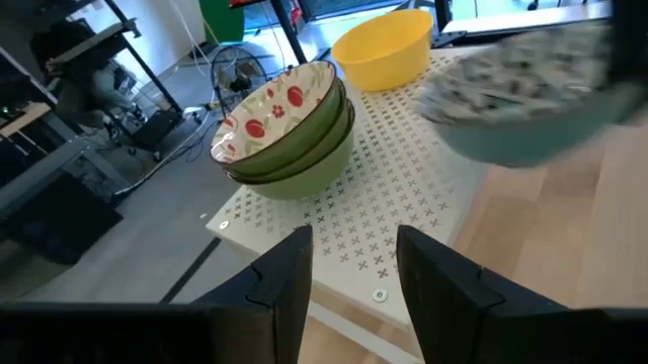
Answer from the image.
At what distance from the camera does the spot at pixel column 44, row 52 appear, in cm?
The camera is separated from the spot at pixel column 44, row 52 by 282.4cm.

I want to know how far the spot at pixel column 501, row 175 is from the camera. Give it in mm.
The estimated depth of the spot at pixel column 501, row 175 from the camera is 402mm.

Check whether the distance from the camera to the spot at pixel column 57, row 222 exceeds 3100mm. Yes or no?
no

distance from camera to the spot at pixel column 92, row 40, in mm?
The spot at pixel column 92, row 40 sits 2767mm from the camera.

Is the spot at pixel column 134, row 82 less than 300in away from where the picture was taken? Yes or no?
yes

